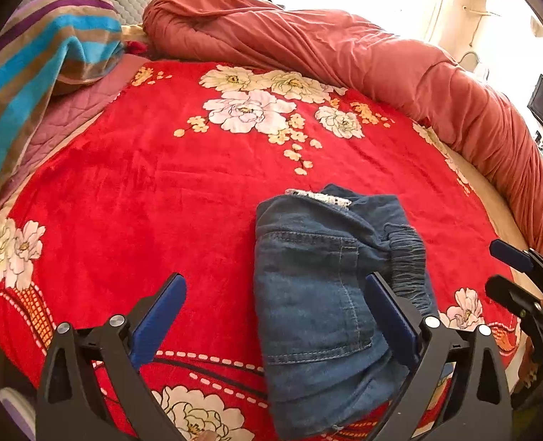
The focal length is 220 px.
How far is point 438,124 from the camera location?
0.50 metres

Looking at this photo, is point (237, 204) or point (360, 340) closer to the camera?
point (360, 340)

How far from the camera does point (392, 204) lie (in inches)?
9.62

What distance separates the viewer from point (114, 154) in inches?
9.48

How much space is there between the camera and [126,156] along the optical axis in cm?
24.3

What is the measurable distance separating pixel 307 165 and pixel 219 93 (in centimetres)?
24.9

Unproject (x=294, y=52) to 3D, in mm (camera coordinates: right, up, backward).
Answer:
(59, 440, -452)

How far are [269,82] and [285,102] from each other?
106 millimetres

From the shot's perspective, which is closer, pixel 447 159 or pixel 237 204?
pixel 237 204

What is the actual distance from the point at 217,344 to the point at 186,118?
1.049 ft

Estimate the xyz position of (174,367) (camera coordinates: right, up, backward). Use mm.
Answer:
(-73, -111, -126)

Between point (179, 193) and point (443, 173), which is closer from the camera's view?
point (179, 193)

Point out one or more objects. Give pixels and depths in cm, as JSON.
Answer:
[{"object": "denim pants", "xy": [320, 295], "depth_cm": 14.7}, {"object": "red floral blanket", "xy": [149, 174], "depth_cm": 23.5}]

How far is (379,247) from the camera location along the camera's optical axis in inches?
6.58

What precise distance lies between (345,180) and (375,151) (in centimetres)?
13.0

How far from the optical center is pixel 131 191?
216 millimetres

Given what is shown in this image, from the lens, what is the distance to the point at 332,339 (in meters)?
0.12

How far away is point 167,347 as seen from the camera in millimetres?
135
